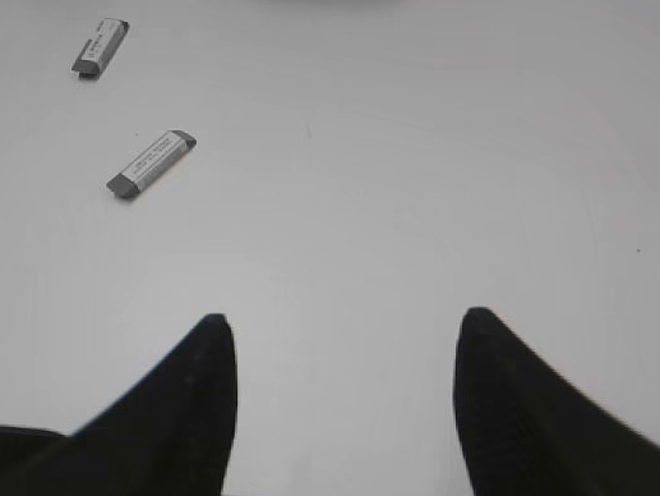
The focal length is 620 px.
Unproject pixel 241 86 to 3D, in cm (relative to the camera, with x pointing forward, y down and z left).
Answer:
(45.3, -11.7, 6.4)

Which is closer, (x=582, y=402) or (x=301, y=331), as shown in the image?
(x=582, y=402)

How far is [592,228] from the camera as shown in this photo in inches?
15.11

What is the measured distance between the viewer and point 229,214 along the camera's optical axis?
1.305ft

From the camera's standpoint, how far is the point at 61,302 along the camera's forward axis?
1.219 feet

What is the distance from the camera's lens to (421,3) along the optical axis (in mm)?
492

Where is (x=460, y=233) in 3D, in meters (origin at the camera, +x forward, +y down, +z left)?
(0.385, -0.009, -0.081)

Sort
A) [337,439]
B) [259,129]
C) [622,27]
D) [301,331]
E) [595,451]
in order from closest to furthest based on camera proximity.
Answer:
1. [595,451]
2. [337,439]
3. [301,331]
4. [259,129]
5. [622,27]

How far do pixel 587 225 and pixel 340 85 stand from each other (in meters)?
0.197

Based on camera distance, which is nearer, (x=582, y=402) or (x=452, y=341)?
(x=582, y=402)

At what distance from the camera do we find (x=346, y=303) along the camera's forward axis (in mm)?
364

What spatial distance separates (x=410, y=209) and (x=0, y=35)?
34.5cm

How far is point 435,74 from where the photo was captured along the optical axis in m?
0.453

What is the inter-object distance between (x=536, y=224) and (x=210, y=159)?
0.710ft

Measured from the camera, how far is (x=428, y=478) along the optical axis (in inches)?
12.41

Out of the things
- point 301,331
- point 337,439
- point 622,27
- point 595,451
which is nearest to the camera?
point 595,451

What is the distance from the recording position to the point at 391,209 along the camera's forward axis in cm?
39.5

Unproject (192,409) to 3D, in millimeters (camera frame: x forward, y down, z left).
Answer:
(92, 23, 20)

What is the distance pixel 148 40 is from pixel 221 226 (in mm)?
183

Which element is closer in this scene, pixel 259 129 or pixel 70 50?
pixel 259 129

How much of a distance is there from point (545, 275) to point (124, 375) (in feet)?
0.806

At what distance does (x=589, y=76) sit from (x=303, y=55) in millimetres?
210

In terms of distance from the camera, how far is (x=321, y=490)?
12.39 inches
